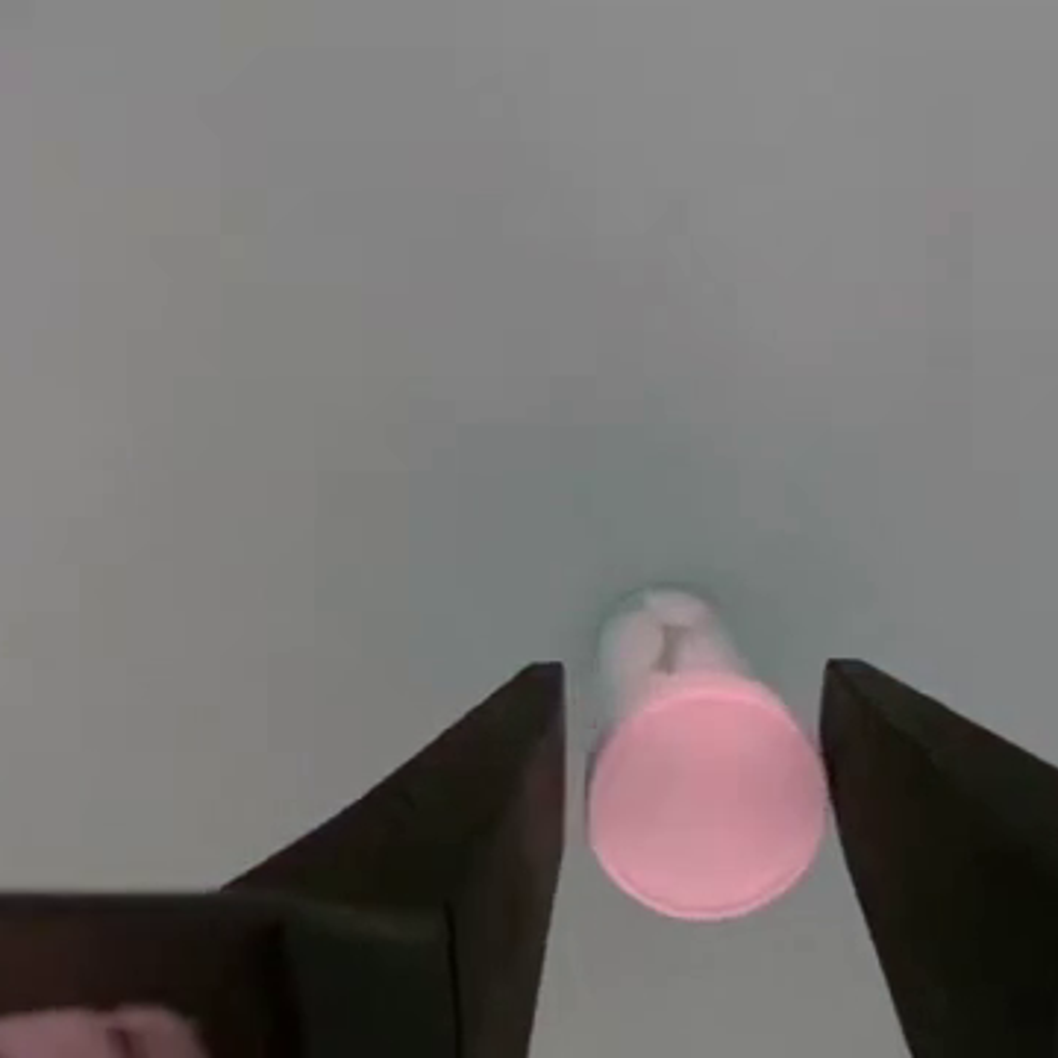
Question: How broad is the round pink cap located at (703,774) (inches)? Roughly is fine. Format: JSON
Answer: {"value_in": 1}

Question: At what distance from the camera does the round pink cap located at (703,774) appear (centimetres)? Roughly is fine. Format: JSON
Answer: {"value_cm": 10}

